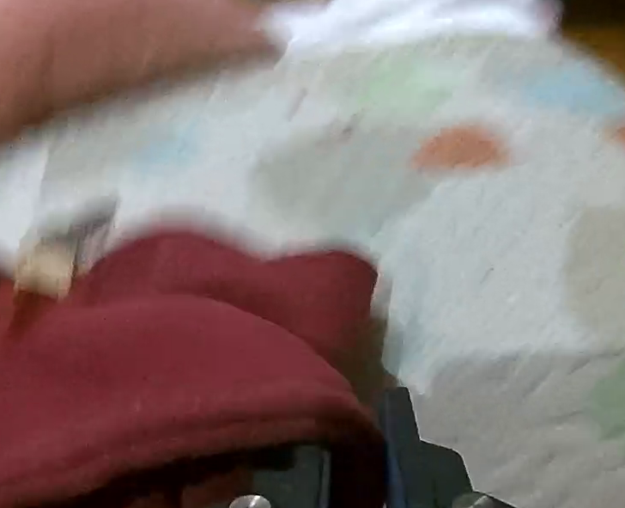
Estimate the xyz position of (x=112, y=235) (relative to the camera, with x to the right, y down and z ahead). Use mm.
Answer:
(-127, -12, 321)

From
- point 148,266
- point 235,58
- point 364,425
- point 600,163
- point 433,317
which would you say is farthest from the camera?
point 235,58

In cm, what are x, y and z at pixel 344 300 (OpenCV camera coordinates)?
(1.2, 1.8, 20.3)

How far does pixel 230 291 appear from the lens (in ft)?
0.691

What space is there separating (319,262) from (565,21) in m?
2.526

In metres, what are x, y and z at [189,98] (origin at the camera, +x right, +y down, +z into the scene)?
(-0.117, -0.147, 0.477)

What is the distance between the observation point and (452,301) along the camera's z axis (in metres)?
0.223

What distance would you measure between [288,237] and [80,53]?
13.11 inches

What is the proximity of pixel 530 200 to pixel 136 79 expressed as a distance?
0.396 meters

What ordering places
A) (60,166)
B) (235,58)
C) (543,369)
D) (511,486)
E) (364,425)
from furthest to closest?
(235,58), (60,166), (543,369), (511,486), (364,425)

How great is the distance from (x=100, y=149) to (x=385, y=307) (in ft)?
1.008

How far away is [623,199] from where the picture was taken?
255 millimetres

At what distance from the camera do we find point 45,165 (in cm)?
42.0

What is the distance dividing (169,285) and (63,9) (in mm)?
384

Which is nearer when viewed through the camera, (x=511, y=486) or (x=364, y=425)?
(x=364, y=425)

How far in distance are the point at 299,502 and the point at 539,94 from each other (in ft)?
1.209

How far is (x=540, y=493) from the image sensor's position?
0.149 meters

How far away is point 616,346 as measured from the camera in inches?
7.29

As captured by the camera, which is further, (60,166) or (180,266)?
(60,166)

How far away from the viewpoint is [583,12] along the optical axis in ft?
7.408

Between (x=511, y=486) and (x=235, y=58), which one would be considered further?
(x=235, y=58)

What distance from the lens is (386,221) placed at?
272 mm

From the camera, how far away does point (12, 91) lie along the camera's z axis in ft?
1.413
